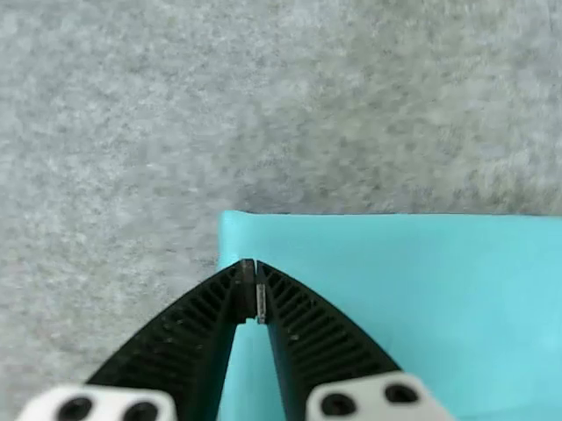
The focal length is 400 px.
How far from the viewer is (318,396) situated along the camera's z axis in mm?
73

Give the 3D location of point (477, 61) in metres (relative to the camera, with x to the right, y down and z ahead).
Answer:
(0.100, -0.070, 0.194)

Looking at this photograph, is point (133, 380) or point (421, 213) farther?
point (421, 213)

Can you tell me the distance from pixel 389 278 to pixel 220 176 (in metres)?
0.09

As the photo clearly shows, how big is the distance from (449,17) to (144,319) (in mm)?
196

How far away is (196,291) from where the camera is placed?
111 millimetres

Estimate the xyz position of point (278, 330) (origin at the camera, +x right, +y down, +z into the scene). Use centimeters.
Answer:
(0.2, 3.0, 9.6)

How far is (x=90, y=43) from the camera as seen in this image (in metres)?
0.16

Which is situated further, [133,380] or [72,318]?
[72,318]

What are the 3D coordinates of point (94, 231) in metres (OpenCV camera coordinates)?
(-0.072, 0.010, 0.164)

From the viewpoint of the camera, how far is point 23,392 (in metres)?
0.16

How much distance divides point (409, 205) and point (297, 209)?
0.05 meters

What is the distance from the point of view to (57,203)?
161 mm

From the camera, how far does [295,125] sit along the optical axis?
0.584 feet

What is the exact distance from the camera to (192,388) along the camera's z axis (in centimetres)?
7.8

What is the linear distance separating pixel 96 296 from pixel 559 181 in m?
0.23

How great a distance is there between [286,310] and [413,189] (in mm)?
110

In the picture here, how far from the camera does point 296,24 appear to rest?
0.18 meters

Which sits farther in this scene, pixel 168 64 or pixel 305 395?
pixel 168 64

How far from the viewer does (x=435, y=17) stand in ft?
0.62

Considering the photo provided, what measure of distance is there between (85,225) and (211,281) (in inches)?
2.98
